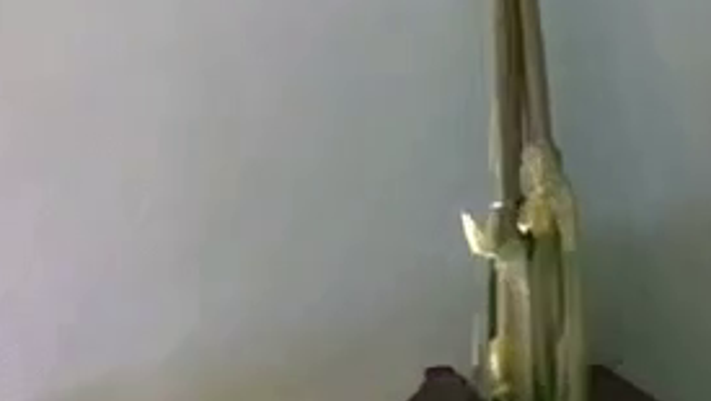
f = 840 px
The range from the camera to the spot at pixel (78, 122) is 13 centimeters.
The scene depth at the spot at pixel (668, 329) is 10 centimeters.
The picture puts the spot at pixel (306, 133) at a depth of 12 centimeters.
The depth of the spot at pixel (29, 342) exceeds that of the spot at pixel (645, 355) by 3 centimeters.
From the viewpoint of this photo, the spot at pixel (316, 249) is 12 centimeters away.
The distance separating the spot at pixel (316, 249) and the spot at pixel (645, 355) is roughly 5 centimeters.
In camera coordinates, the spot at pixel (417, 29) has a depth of 12 centimeters.
